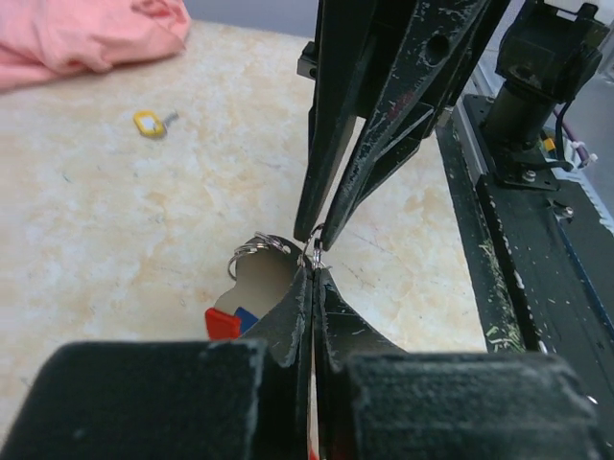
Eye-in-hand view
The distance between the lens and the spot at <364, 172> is 14 cm.
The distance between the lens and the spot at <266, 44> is 58 cm.
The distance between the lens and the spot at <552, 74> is 36 cm.
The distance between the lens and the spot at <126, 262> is 28 cm.
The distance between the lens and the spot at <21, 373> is 22 cm.
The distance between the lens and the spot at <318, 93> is 13 cm.
